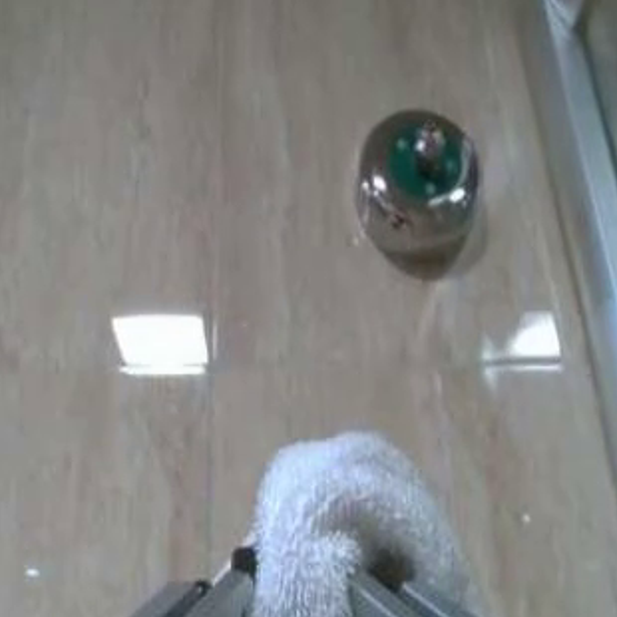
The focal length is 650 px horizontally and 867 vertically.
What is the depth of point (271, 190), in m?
0.50
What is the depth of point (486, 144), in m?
0.51
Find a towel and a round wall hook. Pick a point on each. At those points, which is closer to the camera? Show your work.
Towel: pixel (341, 510), depth: about 17.9 cm
Round wall hook: pixel (418, 182), depth: about 46.5 cm
Compare the depths: 17.9 < 46.5
Closer to the camera: towel
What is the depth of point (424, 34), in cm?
55.4
